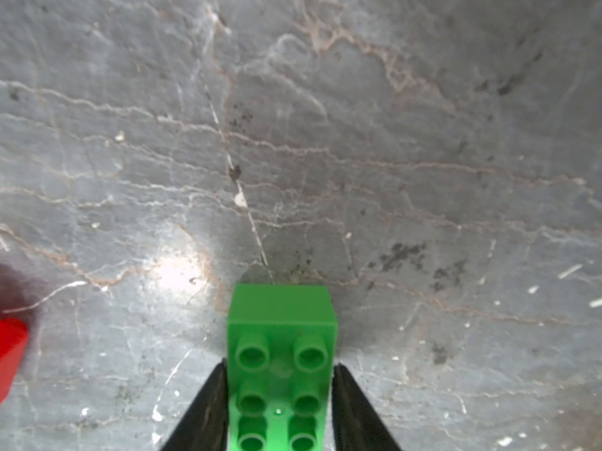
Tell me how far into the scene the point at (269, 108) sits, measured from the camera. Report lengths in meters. Estimated at 0.074 m.
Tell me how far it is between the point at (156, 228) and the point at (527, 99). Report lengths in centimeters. About 11.4 cm, straight-line.
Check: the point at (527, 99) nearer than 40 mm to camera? no
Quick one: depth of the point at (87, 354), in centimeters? Looks like 9.5 cm.
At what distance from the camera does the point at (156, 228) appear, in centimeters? It's 8.2 cm away.
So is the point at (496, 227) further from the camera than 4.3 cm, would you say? yes
